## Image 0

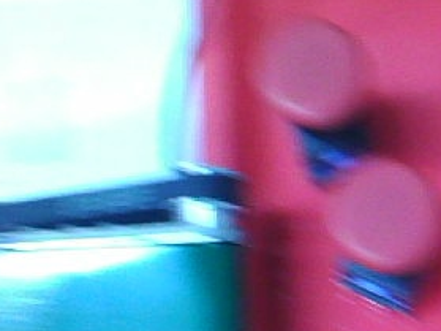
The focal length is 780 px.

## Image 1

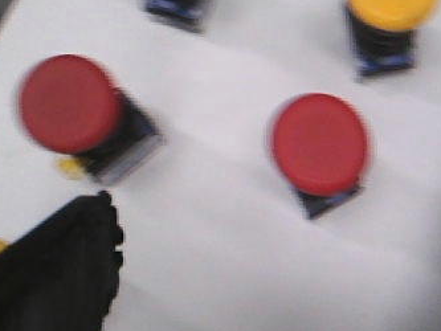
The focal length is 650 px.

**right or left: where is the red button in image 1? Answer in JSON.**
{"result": "right"}

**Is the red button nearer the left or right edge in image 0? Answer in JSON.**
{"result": "right"}

